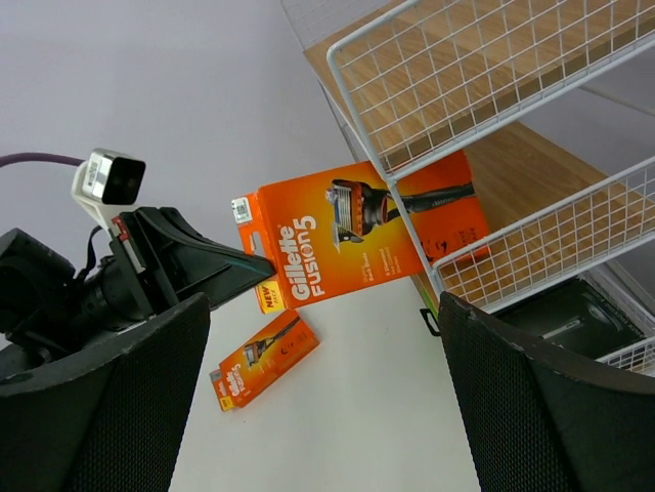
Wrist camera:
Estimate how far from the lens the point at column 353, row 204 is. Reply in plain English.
The camera sees the point at column 353, row 204 at a depth of 31.3 cm.
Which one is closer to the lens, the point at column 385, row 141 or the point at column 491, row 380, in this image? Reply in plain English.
In the depth comparison of the point at column 385, row 141 and the point at column 491, row 380, the closer one is the point at column 491, row 380.
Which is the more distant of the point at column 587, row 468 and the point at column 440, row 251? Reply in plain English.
From the camera's viewpoint, the farther of the point at column 587, row 468 and the point at column 440, row 251 is the point at column 440, row 251.
